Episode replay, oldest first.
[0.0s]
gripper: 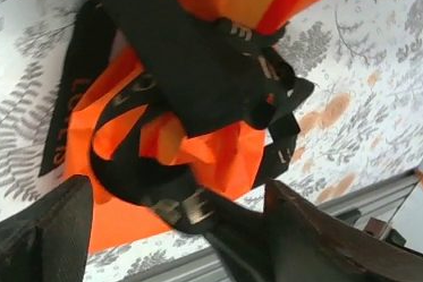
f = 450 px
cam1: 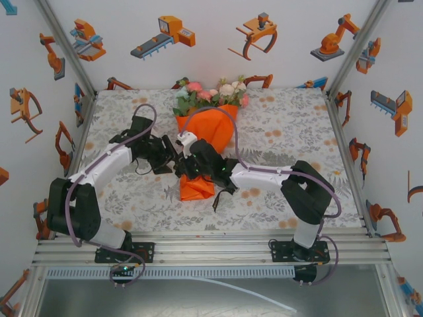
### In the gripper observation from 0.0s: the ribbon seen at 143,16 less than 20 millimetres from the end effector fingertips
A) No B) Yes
A

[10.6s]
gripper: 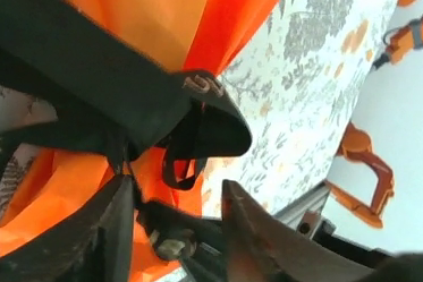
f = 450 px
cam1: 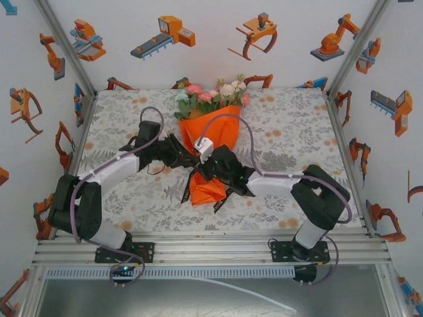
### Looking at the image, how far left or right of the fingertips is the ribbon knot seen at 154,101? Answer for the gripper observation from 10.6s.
8 millimetres to the left

